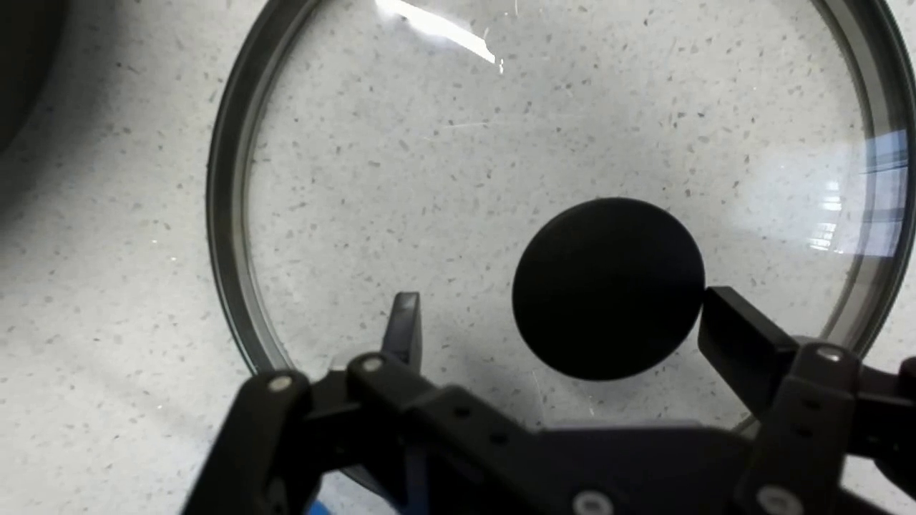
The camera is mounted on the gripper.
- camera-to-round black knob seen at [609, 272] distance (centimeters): 15.2
